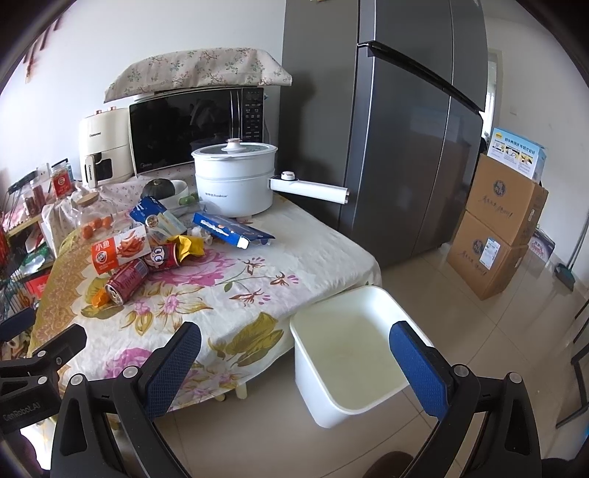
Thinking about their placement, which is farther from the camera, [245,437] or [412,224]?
[412,224]

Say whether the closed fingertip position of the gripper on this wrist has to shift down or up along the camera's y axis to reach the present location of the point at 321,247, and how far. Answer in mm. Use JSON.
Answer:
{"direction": "up", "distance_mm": 61}

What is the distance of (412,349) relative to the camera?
0.278 ft

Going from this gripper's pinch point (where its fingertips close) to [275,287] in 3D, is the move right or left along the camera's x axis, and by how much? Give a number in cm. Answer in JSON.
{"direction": "left", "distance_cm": 3.7}

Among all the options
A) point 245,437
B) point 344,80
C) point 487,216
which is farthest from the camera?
point 487,216

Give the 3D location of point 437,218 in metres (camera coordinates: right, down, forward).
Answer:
(0.663, -0.187, 0.902)

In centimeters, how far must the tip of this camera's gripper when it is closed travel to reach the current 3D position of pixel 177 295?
30.4

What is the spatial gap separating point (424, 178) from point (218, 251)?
735mm

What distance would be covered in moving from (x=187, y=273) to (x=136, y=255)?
110 mm

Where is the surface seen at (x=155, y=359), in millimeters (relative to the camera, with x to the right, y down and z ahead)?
(-59, 42, 74)

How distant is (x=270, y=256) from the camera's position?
1.493 ft

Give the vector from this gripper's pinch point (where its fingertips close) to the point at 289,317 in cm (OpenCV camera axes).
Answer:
(-1.3, 6.2, 24.0)

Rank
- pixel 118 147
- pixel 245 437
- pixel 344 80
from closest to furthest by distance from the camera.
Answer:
pixel 245 437, pixel 344 80, pixel 118 147

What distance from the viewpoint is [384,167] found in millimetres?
587

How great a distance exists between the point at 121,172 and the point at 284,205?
0.622 metres

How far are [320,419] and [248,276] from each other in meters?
0.355

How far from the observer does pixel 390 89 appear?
438 mm

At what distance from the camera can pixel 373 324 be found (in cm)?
49.5

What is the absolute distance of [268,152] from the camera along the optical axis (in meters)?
0.507

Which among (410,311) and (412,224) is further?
(412,224)

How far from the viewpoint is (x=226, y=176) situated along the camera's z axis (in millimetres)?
493

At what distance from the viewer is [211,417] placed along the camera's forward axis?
1.414ft

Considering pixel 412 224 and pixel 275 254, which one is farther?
pixel 412 224

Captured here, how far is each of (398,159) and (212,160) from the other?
0.525 meters

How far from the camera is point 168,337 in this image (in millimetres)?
278

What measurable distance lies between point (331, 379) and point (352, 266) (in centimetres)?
28.1

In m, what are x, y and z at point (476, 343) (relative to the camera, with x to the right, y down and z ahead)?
(0.683, 0.319, 0.610)
